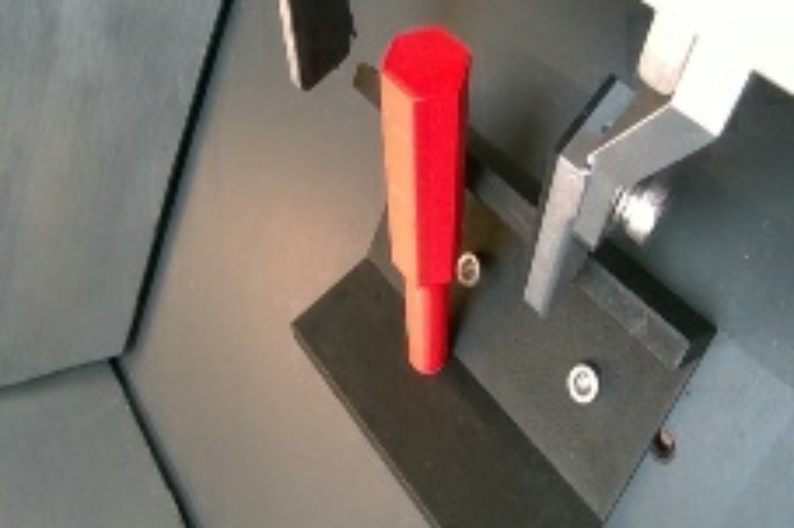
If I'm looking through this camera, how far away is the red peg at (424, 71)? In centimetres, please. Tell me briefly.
The camera sees the red peg at (424, 71) at a depth of 12.9 cm.
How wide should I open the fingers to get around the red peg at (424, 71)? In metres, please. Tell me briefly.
The breadth of the red peg at (424, 71) is about 0.019 m.
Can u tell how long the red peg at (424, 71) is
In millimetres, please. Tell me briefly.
In real life, the red peg at (424, 71) is about 98 mm long.
